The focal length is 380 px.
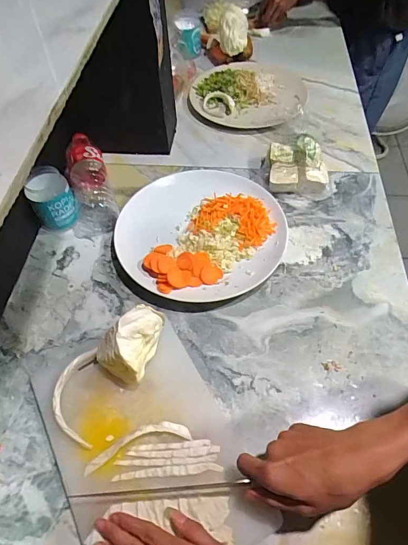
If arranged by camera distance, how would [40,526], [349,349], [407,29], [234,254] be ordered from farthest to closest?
1. [407,29]
2. [234,254]
3. [349,349]
4. [40,526]

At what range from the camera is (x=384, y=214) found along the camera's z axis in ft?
2.098

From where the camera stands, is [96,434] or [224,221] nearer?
[96,434]

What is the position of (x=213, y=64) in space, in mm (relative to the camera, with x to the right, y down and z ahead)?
(23, -477, 877)

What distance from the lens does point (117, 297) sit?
0.562 meters

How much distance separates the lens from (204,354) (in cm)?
50.8

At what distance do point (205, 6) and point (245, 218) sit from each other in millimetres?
738

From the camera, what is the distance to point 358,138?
2.461 ft

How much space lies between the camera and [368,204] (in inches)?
25.65

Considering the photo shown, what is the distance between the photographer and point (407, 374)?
0.483m

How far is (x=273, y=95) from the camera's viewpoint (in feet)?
2.654

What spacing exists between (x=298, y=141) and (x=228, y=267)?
0.889 feet

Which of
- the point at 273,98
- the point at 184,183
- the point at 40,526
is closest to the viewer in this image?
the point at 40,526

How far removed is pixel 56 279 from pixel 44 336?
93mm

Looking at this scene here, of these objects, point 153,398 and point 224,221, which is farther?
point 224,221

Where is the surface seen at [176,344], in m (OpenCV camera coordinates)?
(-0.038, 0.098, 0.515)

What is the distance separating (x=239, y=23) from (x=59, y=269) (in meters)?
0.675

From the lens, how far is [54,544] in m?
0.393

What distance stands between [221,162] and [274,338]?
365 mm

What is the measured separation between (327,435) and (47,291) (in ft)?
1.408

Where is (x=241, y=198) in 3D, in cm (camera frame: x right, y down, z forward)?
(6.2, -12.1, 62.6)

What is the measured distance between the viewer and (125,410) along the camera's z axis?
0.460m

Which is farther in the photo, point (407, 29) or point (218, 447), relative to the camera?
point (407, 29)
